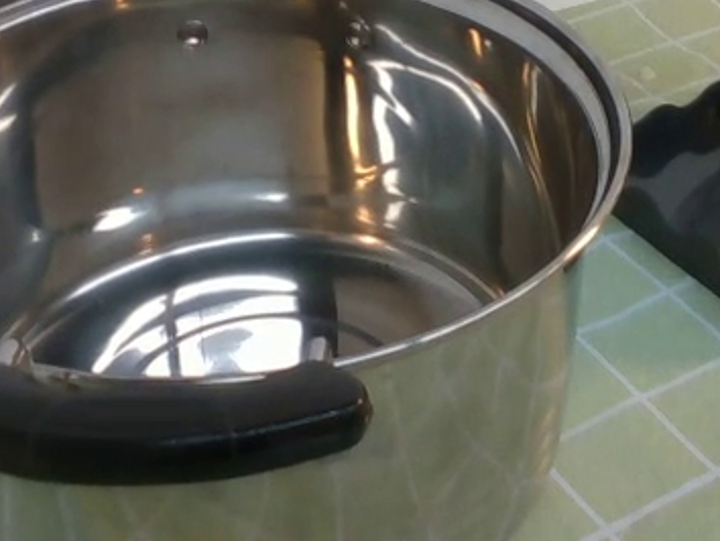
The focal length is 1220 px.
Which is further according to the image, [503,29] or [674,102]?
[674,102]

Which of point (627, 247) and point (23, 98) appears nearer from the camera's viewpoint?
point (23, 98)

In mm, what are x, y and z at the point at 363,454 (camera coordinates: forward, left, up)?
(310, -1, -46)

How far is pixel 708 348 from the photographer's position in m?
0.478

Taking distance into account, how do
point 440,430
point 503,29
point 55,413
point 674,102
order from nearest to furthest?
point 55,413 < point 440,430 < point 503,29 < point 674,102

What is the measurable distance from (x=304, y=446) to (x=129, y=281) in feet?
0.910

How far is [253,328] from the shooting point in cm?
49.2

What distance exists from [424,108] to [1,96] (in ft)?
0.494

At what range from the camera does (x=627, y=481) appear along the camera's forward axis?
0.426 metres

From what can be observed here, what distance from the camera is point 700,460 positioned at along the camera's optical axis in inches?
16.99

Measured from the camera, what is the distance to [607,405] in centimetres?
45.5

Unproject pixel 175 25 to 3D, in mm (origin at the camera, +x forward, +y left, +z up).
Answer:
(470, 69, 93)

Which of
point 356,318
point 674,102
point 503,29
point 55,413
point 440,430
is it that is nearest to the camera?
point 55,413

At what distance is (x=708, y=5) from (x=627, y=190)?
22.8cm

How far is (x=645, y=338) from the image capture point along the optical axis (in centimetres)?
48.4

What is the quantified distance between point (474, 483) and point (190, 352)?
167mm

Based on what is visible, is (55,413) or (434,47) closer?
(55,413)

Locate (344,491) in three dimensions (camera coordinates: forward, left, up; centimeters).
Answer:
(31.8, 0.4, -5.6)

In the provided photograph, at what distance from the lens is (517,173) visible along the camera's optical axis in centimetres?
43.6

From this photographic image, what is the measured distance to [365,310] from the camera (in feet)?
1.627

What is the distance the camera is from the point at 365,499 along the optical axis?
32.4 centimetres

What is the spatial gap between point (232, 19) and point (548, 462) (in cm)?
20.7

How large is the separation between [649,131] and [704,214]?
0.213 feet
